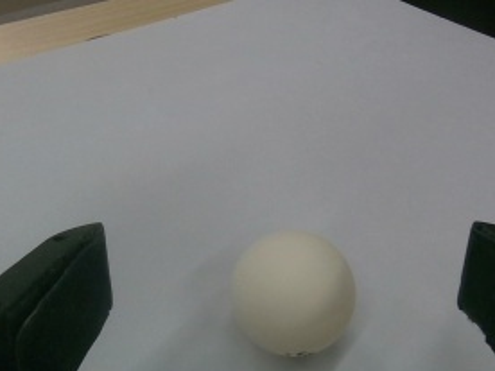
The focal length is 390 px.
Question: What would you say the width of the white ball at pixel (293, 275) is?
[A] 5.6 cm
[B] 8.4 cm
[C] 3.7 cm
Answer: C

